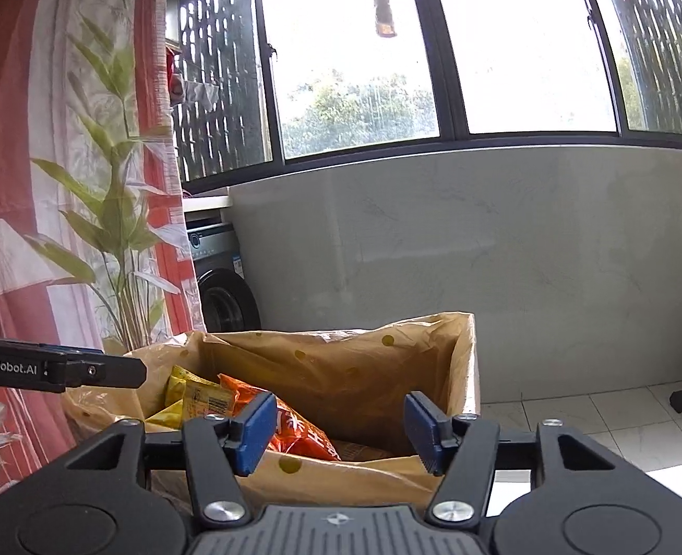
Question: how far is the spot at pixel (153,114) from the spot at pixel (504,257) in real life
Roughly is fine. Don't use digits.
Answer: Four feet.

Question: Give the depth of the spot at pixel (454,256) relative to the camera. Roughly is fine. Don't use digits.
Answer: Four feet.

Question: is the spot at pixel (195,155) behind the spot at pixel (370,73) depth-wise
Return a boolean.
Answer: True

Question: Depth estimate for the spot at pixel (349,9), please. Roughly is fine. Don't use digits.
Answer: Five feet.

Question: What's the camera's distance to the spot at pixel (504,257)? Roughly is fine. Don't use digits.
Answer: Four feet.

